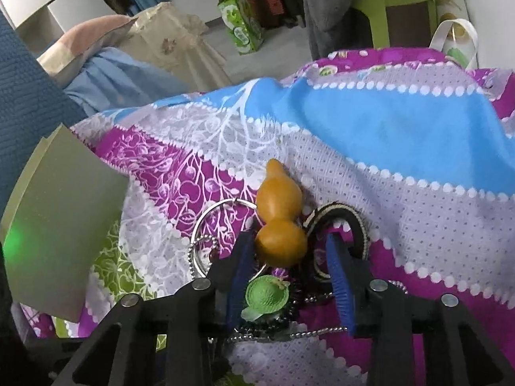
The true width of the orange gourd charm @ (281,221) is 2.4 cm.
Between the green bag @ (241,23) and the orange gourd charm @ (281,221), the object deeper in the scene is the green bag.
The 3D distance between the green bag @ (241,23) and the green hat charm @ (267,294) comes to 132.9 cm.
